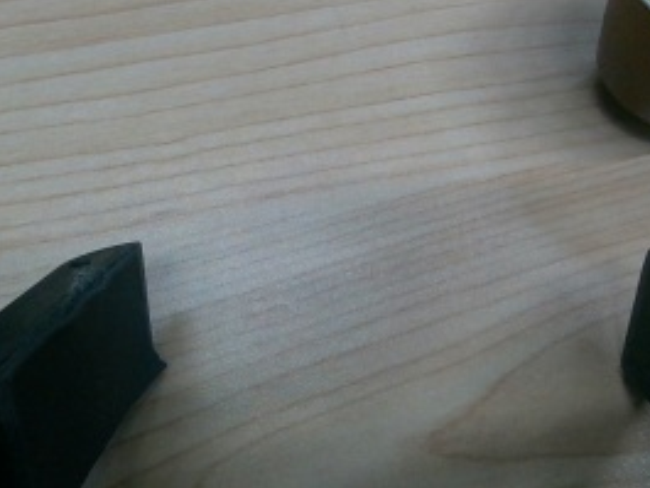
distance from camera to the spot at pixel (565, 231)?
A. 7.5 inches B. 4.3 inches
B
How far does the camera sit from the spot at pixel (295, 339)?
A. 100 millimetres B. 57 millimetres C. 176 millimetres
A
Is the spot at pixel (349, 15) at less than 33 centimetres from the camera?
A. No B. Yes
B
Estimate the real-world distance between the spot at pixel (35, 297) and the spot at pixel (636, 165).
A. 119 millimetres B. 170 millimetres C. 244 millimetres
A
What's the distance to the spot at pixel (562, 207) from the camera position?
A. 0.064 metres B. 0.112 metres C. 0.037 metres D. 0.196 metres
B
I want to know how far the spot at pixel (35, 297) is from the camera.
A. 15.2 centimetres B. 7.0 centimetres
B
